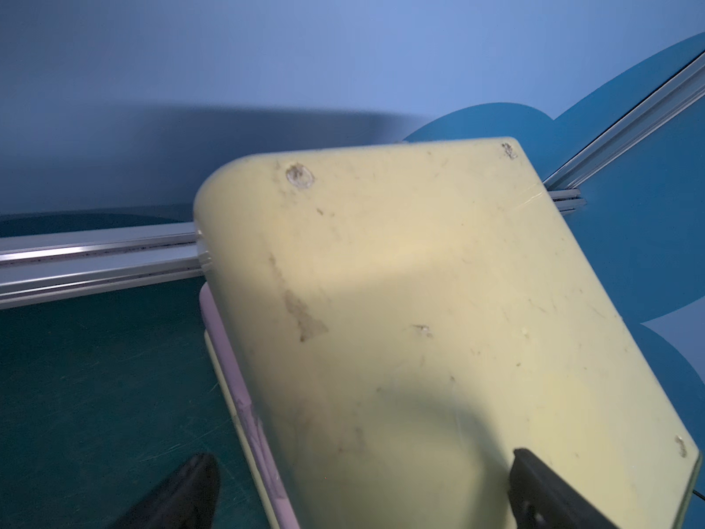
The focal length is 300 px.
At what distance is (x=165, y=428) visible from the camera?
25.7cm

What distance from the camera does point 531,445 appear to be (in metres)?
0.102

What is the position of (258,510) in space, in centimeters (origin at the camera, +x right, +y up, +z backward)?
(-8.2, -20.1, -25.6)

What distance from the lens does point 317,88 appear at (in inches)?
8.84

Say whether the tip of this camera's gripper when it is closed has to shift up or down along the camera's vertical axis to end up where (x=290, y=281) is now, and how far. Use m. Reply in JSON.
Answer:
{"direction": "up", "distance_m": 0.048}

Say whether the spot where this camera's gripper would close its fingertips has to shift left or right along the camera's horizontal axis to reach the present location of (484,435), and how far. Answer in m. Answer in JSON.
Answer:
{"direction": "right", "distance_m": 0.040}

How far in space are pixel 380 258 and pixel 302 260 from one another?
2.9cm

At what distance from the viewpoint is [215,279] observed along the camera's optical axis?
0.096 metres

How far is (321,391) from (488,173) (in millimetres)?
133

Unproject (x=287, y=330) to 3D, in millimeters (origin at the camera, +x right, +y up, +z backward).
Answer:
(-19, -18, -87)

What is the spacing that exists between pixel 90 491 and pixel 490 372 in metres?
0.301

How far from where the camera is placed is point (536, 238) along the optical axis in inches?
6.01

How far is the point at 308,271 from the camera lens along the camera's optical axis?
9.5 cm

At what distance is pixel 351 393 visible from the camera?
0.280 feet

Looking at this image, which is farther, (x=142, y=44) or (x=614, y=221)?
(x=614, y=221)

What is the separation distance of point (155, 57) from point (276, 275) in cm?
16.4

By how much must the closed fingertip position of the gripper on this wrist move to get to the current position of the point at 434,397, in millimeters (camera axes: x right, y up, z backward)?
(23, 12, -1)

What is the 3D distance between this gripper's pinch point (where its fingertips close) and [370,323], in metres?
0.035

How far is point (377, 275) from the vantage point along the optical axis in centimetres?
10.4

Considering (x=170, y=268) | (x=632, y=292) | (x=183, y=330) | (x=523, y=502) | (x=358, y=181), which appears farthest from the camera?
(x=632, y=292)

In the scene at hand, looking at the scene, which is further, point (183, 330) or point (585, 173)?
point (585, 173)

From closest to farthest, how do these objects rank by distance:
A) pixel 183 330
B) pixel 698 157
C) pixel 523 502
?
pixel 523 502 < pixel 183 330 < pixel 698 157

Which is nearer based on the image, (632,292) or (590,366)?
(590,366)

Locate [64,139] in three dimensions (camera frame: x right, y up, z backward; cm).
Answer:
(-17.9, 7.3, -19.4)

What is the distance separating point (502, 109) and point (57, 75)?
1.187 feet

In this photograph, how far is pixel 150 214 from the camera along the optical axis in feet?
0.873

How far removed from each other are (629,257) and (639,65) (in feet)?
0.956
